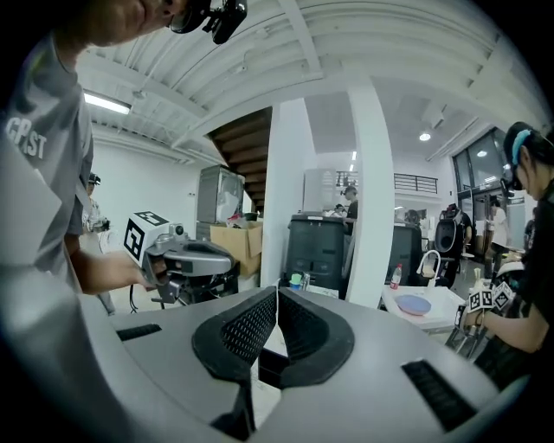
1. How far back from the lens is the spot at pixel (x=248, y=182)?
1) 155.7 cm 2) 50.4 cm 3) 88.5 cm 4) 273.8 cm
4
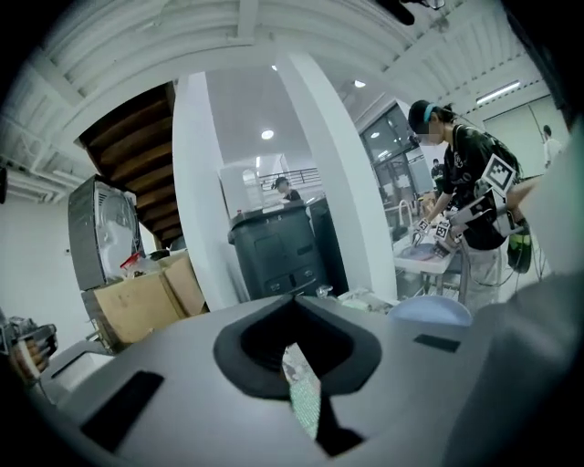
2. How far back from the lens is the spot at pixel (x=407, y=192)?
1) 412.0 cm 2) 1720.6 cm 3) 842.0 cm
1
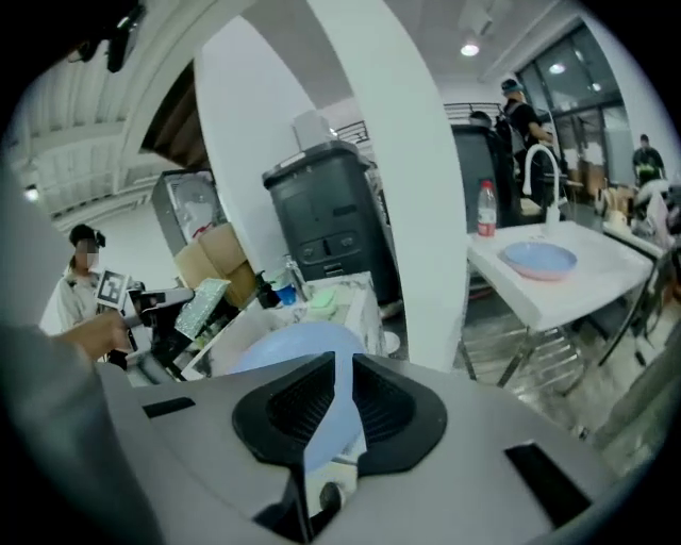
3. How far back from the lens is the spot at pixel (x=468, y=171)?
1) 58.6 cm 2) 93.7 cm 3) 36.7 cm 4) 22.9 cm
1
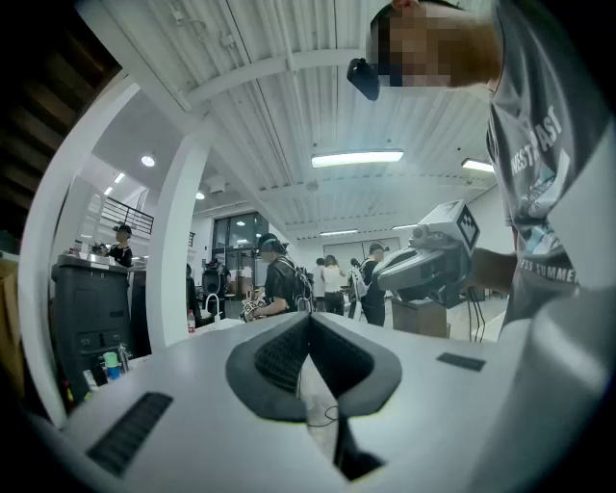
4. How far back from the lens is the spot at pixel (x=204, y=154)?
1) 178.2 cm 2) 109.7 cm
2
